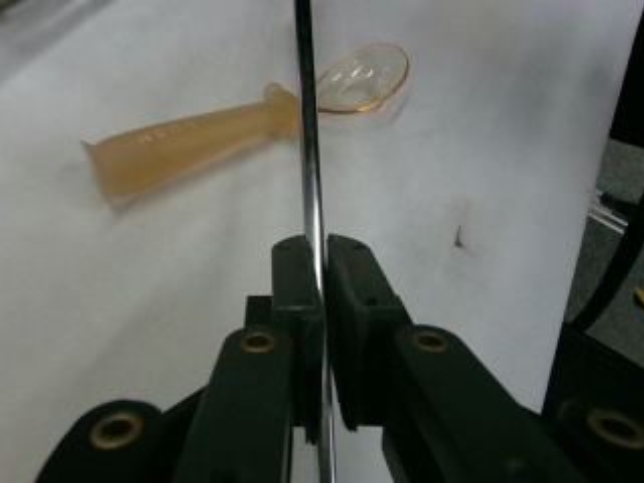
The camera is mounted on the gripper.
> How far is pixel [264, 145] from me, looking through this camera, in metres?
~0.167 metres
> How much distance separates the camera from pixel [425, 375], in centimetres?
~6.4 centimetres
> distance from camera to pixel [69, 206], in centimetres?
~13.7 centimetres
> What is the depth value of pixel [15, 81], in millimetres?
~152 millimetres
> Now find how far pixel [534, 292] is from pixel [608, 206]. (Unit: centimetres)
~116.1 centimetres
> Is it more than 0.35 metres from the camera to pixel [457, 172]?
nope
